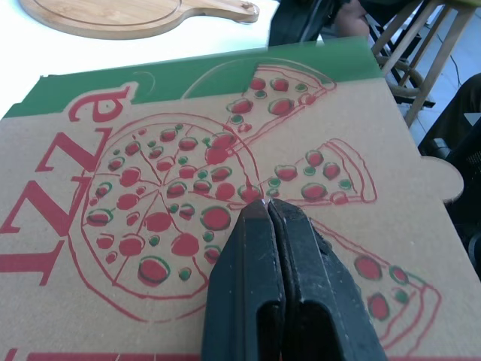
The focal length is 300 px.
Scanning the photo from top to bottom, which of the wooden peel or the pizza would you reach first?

The wooden peel

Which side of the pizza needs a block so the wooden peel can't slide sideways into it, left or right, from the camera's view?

Left

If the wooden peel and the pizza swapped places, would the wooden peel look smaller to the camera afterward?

No

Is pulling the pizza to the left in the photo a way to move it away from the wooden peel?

No

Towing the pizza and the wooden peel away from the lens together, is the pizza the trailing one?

Yes

